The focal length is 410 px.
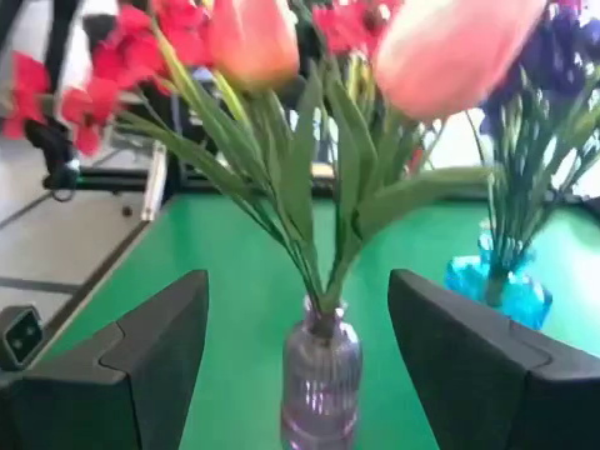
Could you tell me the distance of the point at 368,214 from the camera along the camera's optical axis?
7.31 inches

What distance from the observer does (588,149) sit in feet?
0.965

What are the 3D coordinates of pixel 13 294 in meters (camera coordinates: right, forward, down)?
(-1.291, 1.719, 0.313)

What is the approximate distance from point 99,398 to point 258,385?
0.355 meters

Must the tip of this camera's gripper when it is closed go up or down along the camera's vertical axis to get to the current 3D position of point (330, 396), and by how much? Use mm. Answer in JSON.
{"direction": "down", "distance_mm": 105}

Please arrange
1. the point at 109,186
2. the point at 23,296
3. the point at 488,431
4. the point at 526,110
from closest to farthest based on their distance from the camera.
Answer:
the point at 488,431
the point at 526,110
the point at 109,186
the point at 23,296

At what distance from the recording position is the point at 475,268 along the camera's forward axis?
1.238 feet

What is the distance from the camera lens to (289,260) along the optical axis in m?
0.570

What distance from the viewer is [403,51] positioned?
0.391 feet

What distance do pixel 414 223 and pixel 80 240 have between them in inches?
78.97

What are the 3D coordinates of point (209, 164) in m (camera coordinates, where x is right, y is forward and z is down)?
(-0.050, 0.221, -0.034)

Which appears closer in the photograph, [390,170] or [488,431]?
[488,431]

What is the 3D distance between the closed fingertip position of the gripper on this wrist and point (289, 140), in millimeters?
101

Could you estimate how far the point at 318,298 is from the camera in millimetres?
271

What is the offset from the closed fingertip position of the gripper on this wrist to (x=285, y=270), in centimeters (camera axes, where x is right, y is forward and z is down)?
(-2.3, 43.9, 4.3)

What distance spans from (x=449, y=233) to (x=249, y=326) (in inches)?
14.27

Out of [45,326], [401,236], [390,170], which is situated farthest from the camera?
[401,236]

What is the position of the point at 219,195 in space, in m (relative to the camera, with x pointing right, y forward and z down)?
(-0.157, 0.774, -0.057)

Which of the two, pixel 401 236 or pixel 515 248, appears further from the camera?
pixel 401 236

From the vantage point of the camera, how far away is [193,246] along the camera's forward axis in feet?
1.968

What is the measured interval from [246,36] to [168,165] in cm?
62.5

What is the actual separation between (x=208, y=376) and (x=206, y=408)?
0.116 ft

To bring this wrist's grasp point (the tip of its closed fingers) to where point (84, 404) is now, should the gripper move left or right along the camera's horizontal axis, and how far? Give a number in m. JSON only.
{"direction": "left", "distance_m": 0.026}

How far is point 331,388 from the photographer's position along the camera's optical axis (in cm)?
29.0

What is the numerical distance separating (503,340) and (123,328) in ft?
0.213

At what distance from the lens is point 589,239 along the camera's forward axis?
0.626 m

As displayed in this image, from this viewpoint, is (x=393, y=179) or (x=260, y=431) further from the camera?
(x=260, y=431)
